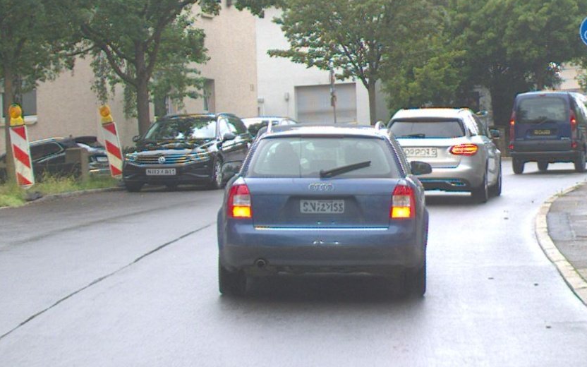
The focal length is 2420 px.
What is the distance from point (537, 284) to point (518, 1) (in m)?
56.4

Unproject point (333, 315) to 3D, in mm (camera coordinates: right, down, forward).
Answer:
(297, 972, 17980)

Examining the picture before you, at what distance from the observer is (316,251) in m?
18.9

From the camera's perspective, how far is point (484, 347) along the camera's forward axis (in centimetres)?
1575

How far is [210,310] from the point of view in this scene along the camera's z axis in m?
18.4

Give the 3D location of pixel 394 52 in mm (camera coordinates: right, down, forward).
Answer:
(2807, -3635, 67338)

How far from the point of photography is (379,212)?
18894 mm

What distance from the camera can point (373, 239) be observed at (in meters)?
18.9

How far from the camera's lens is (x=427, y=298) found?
19348 millimetres

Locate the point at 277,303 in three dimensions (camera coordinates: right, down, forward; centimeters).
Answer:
(-13, 94, 1918)

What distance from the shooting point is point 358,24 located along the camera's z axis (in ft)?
217

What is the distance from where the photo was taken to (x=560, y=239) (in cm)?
2678

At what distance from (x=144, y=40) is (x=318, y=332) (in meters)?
39.2

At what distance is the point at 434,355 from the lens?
15.4m
